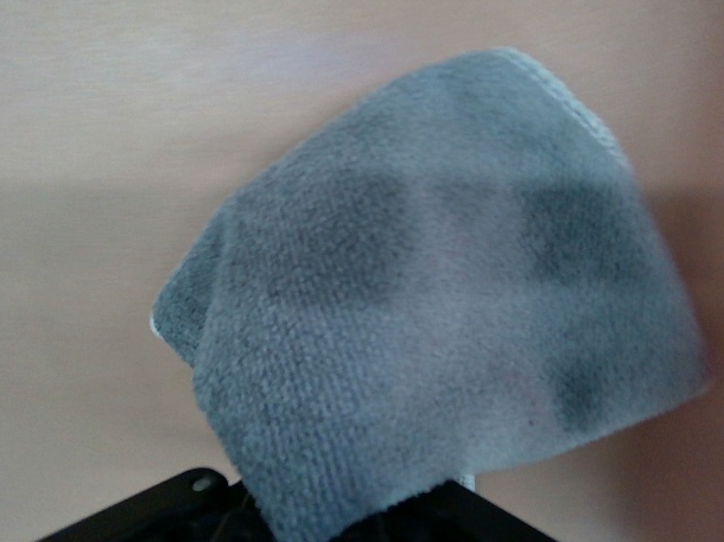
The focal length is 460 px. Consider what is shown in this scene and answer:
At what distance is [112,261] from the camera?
156 millimetres

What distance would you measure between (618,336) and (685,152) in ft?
0.21

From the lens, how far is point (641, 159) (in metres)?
0.15

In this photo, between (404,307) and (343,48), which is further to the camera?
(343,48)

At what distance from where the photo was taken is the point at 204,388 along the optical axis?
101 millimetres

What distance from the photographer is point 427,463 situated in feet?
0.33

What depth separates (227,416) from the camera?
0.10 meters

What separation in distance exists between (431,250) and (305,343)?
0.04 m

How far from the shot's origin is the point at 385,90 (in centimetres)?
14.0

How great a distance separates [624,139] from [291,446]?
137mm

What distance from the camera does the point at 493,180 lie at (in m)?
0.14

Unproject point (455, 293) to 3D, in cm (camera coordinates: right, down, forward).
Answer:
(2.5, 0.6, 12.6)

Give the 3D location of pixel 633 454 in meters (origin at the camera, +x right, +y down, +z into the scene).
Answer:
(0.107, 0.073, 0.180)

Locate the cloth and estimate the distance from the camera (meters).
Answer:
(451, 337), 0.119 meters

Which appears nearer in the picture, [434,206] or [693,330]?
[434,206]

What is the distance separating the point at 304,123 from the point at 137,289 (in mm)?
82

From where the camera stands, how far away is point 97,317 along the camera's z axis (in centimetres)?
16.2

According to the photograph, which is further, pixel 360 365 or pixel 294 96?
pixel 294 96
